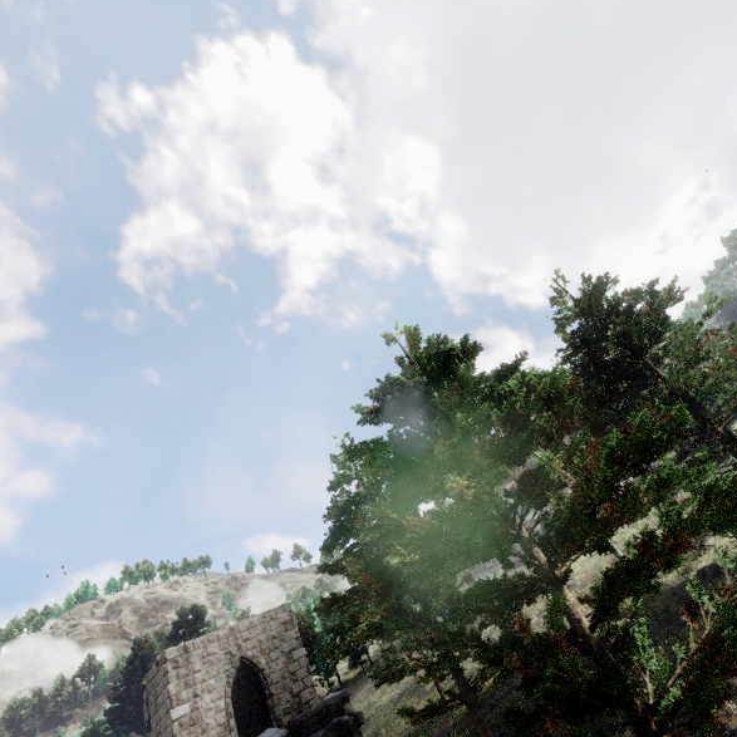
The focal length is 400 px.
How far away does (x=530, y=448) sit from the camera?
721 centimetres

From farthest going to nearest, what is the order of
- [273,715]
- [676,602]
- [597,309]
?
[273,715]
[676,602]
[597,309]

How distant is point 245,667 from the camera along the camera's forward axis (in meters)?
23.4

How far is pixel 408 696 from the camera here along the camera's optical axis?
2819 centimetres

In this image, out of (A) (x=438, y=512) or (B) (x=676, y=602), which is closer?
(A) (x=438, y=512)

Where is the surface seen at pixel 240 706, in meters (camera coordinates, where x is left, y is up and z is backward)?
(6.71, -17.98, -22.16)

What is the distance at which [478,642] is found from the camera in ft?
20.4

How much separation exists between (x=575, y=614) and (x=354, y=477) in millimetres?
11031

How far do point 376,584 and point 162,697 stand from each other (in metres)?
18.4

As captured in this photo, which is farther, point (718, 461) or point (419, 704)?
point (419, 704)

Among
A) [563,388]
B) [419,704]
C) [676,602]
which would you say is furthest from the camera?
[419,704]

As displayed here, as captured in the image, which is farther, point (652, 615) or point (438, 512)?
point (652, 615)

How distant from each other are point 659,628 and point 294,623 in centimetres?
1612

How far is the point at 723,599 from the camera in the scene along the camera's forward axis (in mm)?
5416

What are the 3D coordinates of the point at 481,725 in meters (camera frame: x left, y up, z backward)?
(-3.32, -10.31, -11.79)

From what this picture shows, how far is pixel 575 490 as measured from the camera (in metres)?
4.70

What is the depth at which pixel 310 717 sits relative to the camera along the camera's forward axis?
55.2ft

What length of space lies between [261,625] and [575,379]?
67.9 ft

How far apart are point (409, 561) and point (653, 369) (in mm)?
13525

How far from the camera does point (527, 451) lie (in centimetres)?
731

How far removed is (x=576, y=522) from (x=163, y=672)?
64.9 feet

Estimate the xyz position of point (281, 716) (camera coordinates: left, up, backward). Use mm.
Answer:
(3698, -15187, -18121)

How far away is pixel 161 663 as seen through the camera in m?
17.9
